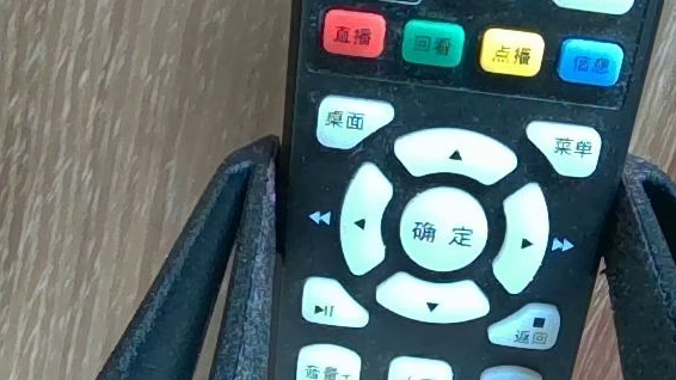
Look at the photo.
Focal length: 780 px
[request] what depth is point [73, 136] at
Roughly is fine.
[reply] 15 cm
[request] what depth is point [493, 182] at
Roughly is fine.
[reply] 11 cm
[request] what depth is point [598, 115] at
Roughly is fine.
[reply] 10 cm
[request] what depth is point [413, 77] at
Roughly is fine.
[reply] 10 cm
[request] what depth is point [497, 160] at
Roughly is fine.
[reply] 10 cm
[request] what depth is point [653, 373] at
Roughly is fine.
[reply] 9 cm
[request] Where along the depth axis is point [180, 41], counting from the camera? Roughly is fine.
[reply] 14 cm
